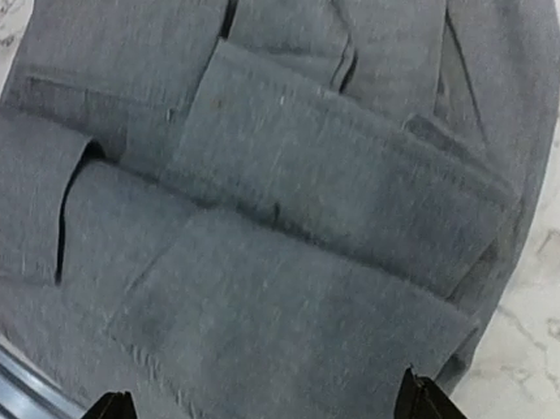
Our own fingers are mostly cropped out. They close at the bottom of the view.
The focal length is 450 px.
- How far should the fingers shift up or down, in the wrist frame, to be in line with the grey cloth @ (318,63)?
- up 0.061 m
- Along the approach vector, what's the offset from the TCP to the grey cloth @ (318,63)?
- 0.094 m
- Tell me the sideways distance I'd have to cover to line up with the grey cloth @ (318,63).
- right 0.023 m
